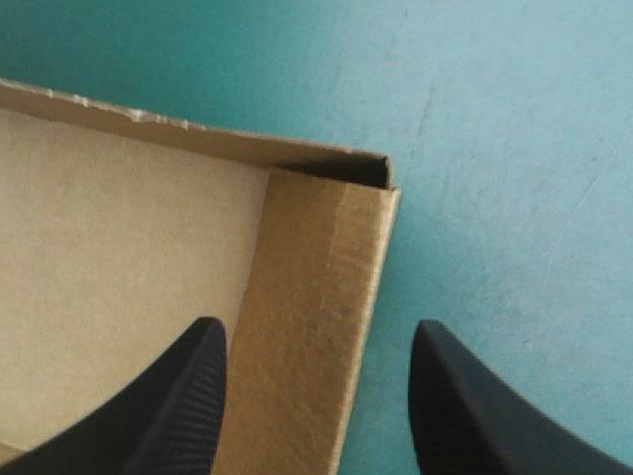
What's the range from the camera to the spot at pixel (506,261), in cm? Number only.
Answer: 26.7
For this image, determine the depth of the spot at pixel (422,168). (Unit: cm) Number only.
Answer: 27.1
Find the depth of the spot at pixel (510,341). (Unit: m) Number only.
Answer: 0.268
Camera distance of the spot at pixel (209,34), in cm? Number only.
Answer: 28.2
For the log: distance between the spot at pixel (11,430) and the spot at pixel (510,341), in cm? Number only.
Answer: 26.2
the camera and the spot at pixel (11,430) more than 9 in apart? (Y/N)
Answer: Y
